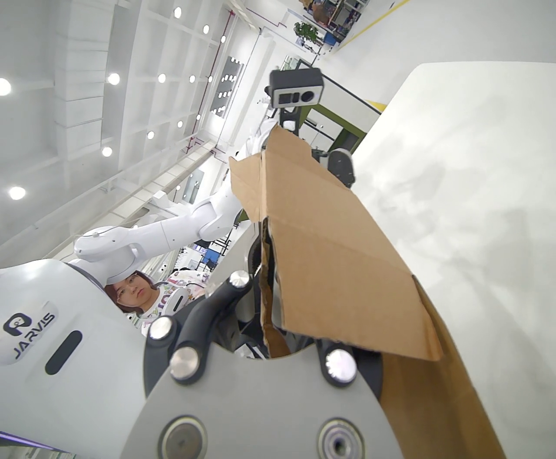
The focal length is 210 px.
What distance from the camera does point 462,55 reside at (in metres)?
1.123

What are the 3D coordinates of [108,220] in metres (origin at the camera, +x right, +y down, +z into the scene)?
(-3.603, 0.068, 4.228)

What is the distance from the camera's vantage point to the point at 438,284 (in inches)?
8.93

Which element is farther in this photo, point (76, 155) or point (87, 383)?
point (76, 155)

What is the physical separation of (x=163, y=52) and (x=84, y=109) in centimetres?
189.6

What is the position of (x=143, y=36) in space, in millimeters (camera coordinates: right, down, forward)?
(-2414, -3244, 3415)

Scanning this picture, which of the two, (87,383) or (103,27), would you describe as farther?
(103,27)

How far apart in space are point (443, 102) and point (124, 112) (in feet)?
16.941

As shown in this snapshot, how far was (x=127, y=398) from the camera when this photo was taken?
32.7 centimetres

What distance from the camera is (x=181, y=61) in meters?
4.421

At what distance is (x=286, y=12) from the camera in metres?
4.141

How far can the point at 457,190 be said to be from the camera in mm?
250

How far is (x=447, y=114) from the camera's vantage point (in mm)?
309

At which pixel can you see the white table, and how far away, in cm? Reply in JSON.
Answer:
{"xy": [478, 152], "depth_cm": 24.0}

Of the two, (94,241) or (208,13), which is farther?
(208,13)

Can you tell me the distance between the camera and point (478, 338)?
0.171 meters

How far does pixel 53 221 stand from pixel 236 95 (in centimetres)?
474.7

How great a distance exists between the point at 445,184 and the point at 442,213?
4.4cm
